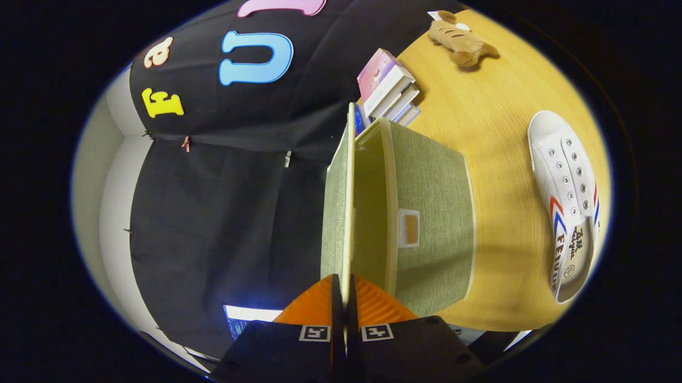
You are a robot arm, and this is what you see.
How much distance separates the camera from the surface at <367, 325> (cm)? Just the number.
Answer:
6.7
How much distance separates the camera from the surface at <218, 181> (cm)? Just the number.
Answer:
88.9
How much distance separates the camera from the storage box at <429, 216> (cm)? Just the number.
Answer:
18.2
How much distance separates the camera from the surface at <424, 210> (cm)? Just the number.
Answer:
18.1
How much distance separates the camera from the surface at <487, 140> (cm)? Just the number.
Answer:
21.7
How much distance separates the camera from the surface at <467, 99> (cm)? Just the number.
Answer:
24.6
